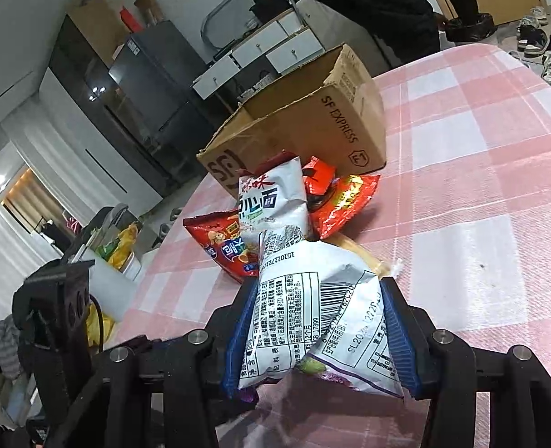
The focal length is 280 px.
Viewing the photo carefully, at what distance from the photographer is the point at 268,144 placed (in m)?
0.30

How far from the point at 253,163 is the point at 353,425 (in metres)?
0.28

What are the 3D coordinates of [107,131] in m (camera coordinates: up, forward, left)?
(1.148, 3.038, 2.240)

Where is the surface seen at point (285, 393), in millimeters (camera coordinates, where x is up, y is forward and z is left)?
(-128, 184, -3)

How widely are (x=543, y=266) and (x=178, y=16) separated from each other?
10.478 feet

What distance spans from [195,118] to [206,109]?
13.9 centimetres

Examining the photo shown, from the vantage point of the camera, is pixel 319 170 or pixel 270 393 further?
pixel 319 170

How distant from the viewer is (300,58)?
180.4cm

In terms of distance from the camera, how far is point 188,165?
3.00m

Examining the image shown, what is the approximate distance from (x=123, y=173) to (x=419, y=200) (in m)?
4.00

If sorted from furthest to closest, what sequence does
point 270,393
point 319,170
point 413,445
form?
point 319,170, point 270,393, point 413,445

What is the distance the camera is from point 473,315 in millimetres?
131

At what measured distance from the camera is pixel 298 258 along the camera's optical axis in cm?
11.1

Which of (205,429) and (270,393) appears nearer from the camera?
(205,429)

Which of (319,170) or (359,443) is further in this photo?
(319,170)

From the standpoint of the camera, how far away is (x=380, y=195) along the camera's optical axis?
253 millimetres

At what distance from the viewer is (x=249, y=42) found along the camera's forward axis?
1790mm

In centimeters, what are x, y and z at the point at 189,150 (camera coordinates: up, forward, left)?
(75.7, 278.1, 92.5)

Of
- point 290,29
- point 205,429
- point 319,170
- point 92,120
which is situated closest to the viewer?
point 205,429

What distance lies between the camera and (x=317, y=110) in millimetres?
247

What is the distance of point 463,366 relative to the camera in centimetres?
5.6

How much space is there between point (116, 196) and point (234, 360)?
435.5 centimetres

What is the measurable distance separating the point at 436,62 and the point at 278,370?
531mm
